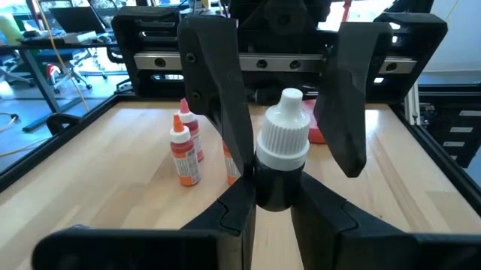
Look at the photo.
> In the camera image, the small bottle at column 183, row 147 is present on which side of the white-capped dropper bottle at column 282, row 142: right or left?
left
> If the ratio of the length of the white-capped dropper bottle at column 282, row 142 to the length of the small bottle at column 183, row 147 were reported as greater than 1, would that be an error?
yes
> Suppose the picture is mirrored top-to-bottom. Is the white-capped dropper bottle at column 282, row 142 then to the right or left of the small bottle at column 183, row 147?
right
> Does the small bottle at column 183, row 147 miss out on being the less distant of it and the white-capped dropper bottle at column 282, row 142 from the lens?
yes
